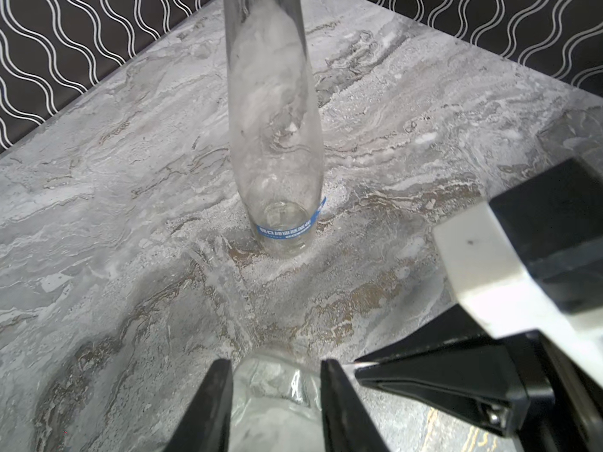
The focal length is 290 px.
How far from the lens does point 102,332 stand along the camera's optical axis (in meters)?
0.303

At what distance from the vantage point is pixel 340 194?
0.370m

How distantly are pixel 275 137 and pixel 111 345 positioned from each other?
0.925 feet

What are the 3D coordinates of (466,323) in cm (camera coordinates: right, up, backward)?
(8.1, -4.5, -15.1)

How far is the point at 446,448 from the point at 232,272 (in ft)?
0.829

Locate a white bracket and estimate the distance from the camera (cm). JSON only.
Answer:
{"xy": [499, 274], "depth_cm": 8.5}

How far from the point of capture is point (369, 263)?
13.21 inches

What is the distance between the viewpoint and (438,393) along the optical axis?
0.566 feet

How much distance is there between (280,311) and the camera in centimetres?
31.4

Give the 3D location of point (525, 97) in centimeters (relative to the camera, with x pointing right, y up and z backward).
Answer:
(31.7, 17.1, -42.9)

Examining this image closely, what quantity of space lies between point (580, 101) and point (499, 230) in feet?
1.609

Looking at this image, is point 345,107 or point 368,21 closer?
point 345,107

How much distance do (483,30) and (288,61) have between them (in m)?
0.534

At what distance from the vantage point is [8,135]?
1.365ft

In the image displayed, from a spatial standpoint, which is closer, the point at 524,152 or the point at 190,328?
the point at 190,328

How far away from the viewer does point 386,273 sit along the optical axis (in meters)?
0.331

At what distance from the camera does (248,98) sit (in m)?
0.154

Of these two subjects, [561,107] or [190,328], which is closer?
[190,328]
